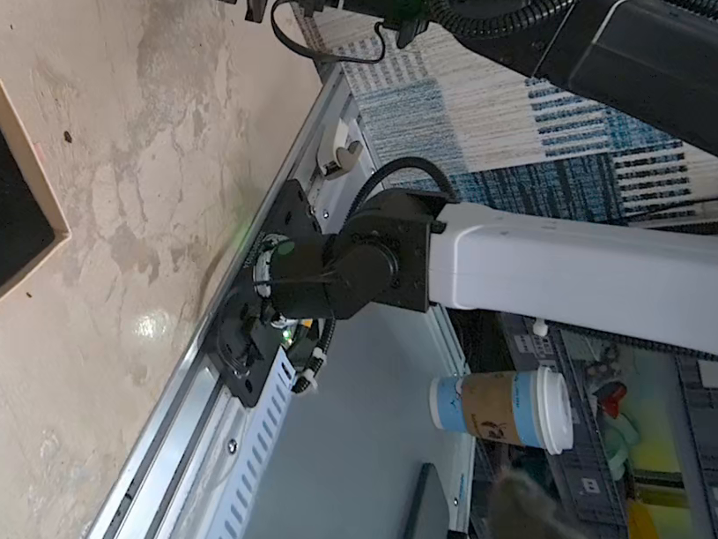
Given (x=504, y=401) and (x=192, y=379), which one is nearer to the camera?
(x=192, y=379)

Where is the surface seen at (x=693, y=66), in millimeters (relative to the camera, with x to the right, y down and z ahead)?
(171, -105, 358)

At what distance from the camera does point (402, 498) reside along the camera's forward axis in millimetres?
703

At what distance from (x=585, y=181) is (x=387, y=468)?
1.161 feet

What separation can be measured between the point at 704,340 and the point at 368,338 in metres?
0.317

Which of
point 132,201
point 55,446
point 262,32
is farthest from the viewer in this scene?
point 262,32

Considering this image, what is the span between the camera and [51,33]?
29.5 cm

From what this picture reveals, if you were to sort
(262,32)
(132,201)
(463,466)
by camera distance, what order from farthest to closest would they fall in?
(463,466)
(262,32)
(132,201)

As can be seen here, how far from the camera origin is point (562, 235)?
0.415 metres

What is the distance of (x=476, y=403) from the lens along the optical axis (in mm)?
794

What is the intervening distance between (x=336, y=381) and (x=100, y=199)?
1.049ft

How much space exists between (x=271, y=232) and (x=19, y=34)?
10.27 inches

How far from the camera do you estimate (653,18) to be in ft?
1.155

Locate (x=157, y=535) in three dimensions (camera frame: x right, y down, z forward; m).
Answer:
(-0.123, 0.148, 0.364)

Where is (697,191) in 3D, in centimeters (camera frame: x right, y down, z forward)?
(32.3, -8.1, 69.5)

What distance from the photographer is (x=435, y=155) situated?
2.373 ft

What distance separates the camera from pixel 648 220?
73.0cm

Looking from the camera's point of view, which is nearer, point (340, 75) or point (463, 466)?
point (340, 75)

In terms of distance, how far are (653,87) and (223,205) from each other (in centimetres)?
27.7

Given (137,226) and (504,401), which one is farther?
(504,401)

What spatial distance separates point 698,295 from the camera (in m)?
0.396

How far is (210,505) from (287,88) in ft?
1.119

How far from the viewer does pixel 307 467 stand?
0.529 metres
